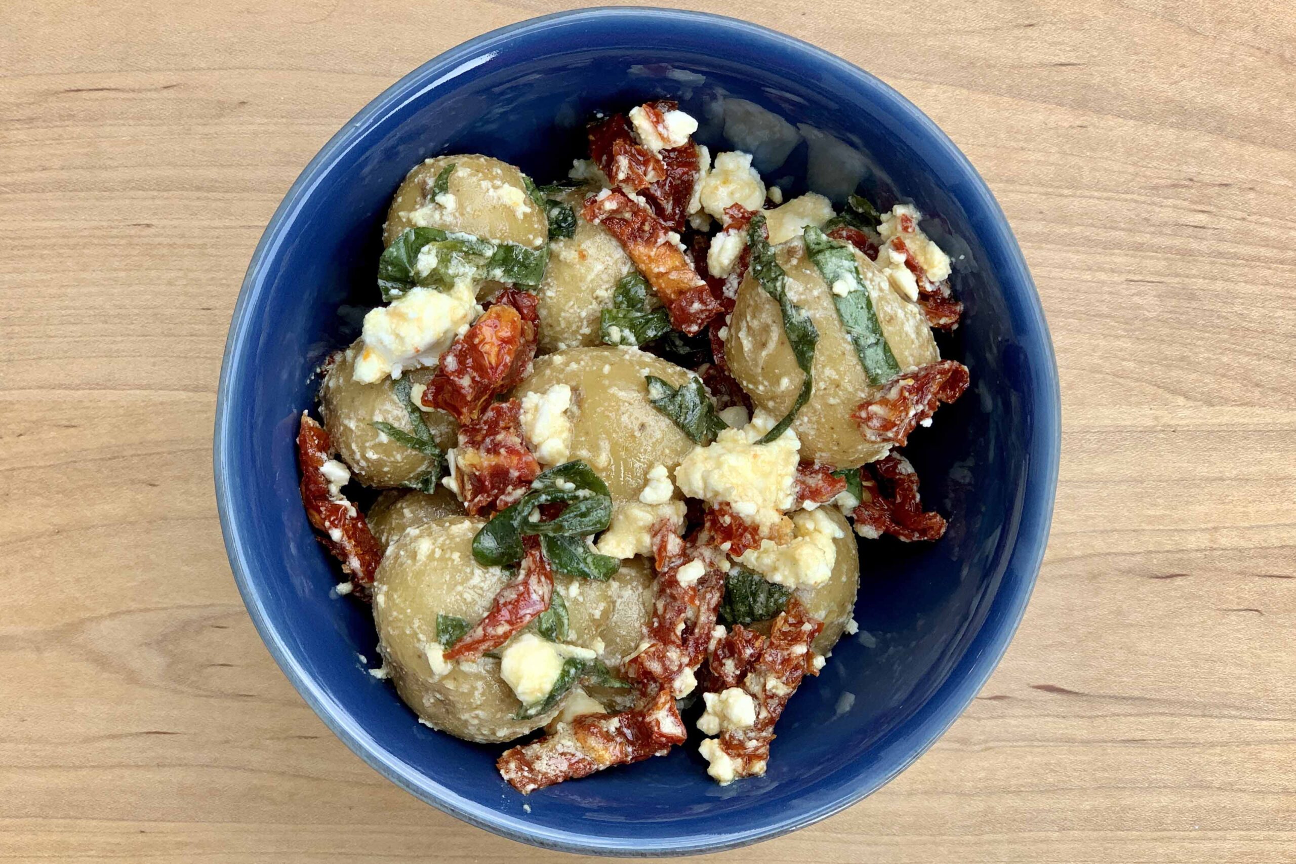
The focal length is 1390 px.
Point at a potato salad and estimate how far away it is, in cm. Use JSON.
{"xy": [623, 442], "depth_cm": 26.1}
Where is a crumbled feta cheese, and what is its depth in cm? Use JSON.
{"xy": [413, 330], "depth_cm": 25.5}
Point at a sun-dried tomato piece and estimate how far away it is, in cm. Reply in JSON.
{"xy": [595, 745], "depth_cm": 26.7}
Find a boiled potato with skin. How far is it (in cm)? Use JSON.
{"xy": [412, 632], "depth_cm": 25.5}
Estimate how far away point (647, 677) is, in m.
0.263
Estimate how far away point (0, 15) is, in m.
0.325
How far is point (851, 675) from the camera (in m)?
0.284
